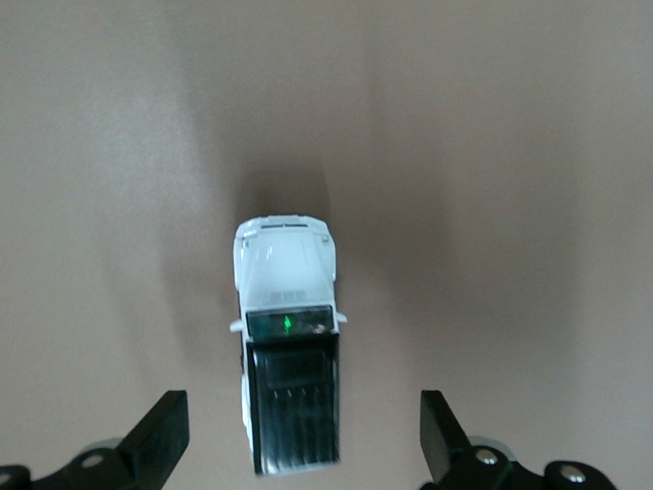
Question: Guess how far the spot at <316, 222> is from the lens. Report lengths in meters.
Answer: That's 0.192 meters.

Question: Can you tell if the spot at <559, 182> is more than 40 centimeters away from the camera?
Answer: no

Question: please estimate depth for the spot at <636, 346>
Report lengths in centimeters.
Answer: 27.6 centimeters, roughly.

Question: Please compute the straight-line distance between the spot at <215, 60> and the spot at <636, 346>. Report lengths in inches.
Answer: Just about 12.8 inches.

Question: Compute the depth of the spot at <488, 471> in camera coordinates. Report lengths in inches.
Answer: Roughly 3.9 inches.

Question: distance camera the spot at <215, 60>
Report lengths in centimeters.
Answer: I'd say 18.9 centimeters.

